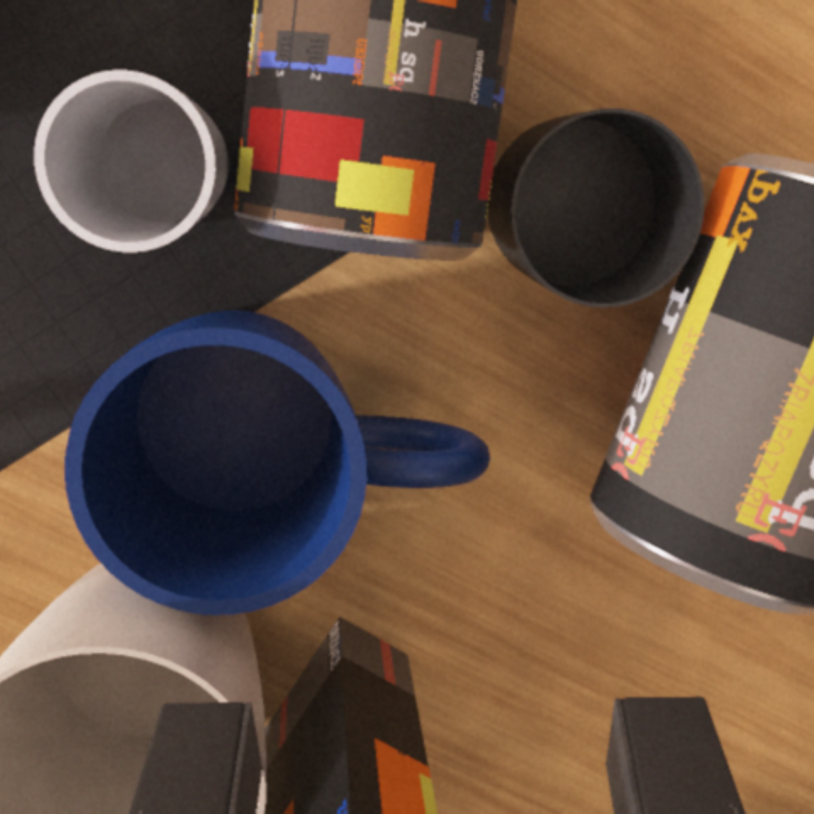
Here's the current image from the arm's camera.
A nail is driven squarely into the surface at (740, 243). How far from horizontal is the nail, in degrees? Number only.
26
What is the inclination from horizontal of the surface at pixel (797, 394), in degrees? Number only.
19
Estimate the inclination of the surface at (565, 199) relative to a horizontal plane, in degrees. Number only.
0
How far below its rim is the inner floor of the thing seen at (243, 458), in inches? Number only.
2.3
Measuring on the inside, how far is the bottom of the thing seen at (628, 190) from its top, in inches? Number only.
1.5
